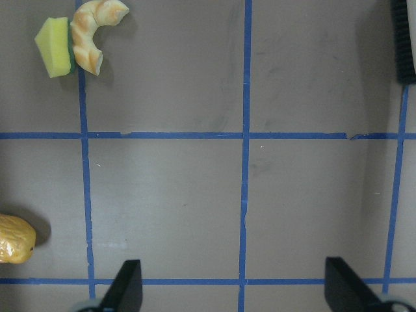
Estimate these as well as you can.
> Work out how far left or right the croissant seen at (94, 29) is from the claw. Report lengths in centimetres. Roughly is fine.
left: 17 cm
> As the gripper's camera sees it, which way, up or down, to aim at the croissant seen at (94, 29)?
up
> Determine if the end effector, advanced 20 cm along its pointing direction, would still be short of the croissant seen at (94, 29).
yes
